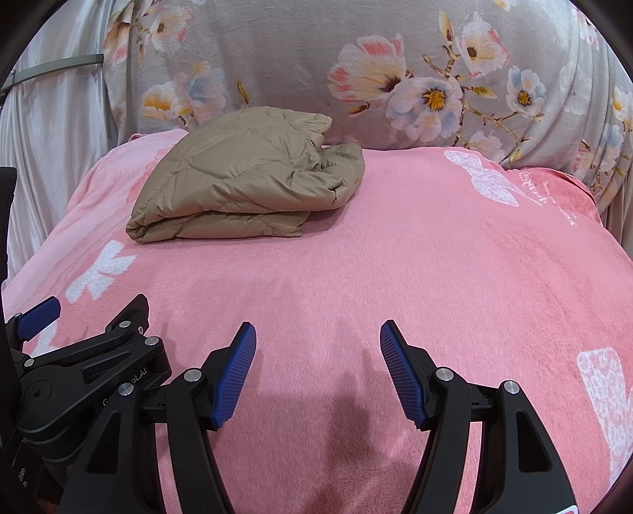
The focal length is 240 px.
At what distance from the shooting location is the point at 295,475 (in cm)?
9.1

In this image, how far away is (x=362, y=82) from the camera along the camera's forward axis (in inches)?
16.98

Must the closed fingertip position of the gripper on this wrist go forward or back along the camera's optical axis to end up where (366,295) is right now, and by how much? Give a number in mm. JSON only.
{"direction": "forward", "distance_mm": 63}

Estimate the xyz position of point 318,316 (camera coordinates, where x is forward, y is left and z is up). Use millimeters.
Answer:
(178, 0, -38)

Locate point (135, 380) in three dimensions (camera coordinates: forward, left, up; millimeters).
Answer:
(73, 77, -48)

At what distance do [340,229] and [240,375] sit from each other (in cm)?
20.8

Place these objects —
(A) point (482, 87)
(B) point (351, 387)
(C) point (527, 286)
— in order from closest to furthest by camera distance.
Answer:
(B) point (351, 387) < (C) point (527, 286) < (A) point (482, 87)

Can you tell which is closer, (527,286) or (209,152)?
(527,286)

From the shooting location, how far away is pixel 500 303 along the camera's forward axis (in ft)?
0.576

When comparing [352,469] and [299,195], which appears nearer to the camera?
[352,469]

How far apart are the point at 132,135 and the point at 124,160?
0.162m

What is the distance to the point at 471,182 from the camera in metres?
0.399

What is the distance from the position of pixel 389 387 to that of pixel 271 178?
20.3cm

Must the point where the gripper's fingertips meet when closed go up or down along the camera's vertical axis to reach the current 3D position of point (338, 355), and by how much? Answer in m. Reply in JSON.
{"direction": "down", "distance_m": 0.022}

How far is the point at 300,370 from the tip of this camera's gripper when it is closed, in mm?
35

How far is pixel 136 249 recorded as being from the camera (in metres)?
0.253

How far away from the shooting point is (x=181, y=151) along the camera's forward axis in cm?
26.1

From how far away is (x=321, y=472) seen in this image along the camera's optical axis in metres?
0.093

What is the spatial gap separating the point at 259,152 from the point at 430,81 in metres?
0.483

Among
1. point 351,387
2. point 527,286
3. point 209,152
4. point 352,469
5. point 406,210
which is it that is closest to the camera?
point 352,469

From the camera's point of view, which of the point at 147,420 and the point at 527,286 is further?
the point at 527,286

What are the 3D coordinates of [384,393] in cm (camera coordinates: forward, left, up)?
(12.9, -4.0, -7.7)

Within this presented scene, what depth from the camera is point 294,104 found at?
1.654 ft

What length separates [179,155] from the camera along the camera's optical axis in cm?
25.6

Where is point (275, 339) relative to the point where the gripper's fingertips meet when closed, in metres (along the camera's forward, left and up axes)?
(0.033, 0.031, -0.015)

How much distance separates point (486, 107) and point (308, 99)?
18.91 inches

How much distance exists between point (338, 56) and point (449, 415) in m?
0.598
